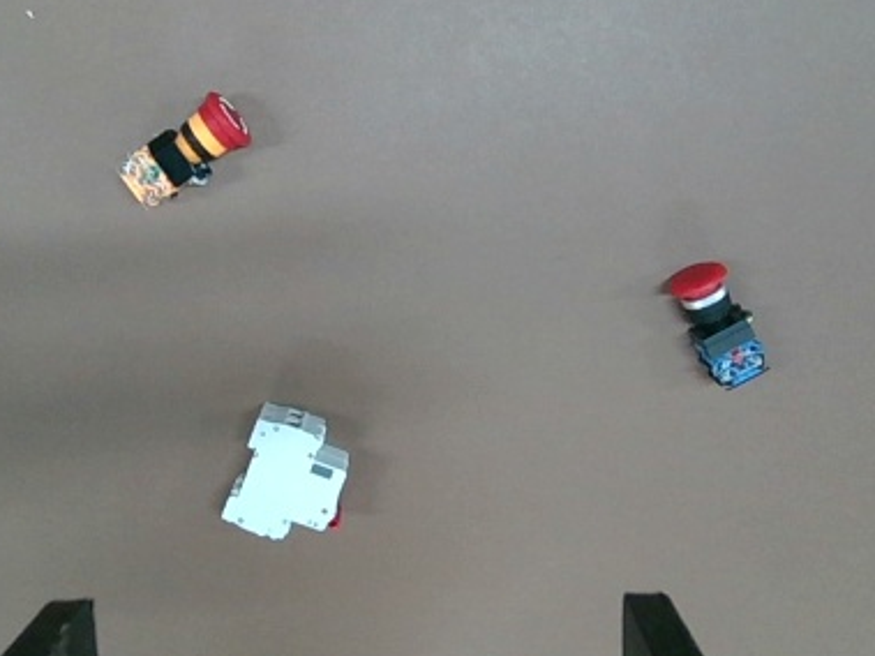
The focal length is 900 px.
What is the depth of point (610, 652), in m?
0.64
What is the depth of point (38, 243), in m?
0.57
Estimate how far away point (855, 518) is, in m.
0.63
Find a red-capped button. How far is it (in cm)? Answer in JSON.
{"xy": [698, 282], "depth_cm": 56.4}
